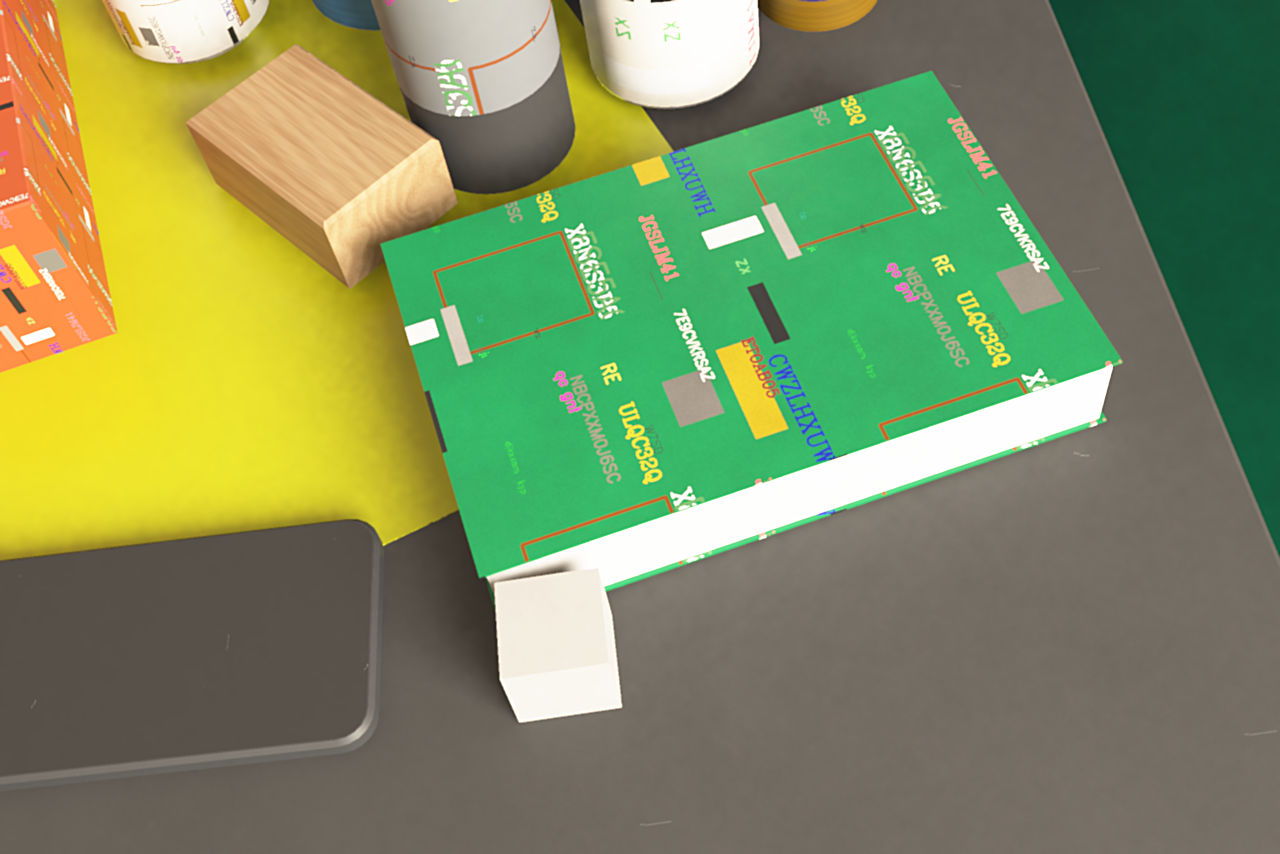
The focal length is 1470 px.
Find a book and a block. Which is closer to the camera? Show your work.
Book: pixel (741, 339), depth: about 45.7 cm
Block: pixel (556, 645), depth: about 40.7 cm
Compare the depths: 40.7 < 45.7
Answer: block
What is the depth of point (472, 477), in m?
0.439
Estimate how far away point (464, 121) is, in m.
0.517
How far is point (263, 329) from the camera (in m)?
0.522
